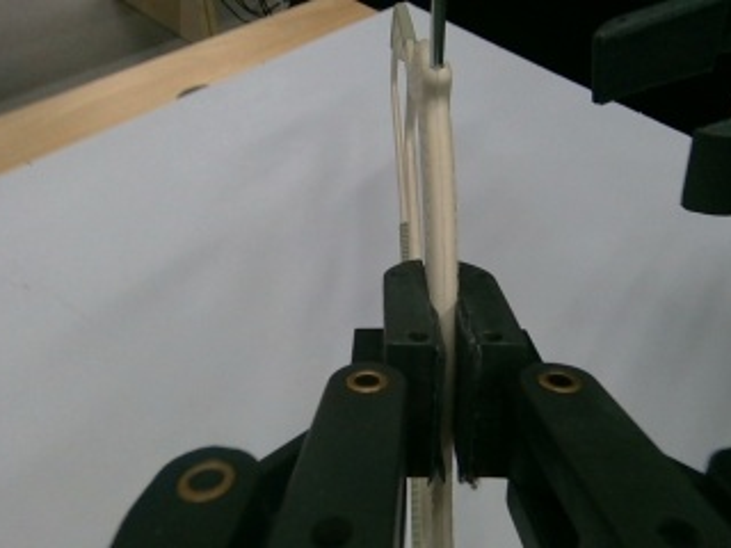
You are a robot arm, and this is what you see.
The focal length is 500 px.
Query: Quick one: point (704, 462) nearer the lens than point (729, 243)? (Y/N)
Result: Y
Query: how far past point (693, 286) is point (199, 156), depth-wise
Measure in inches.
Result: 1.9
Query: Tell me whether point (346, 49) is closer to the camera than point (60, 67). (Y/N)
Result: Y
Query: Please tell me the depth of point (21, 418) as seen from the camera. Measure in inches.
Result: 9.0
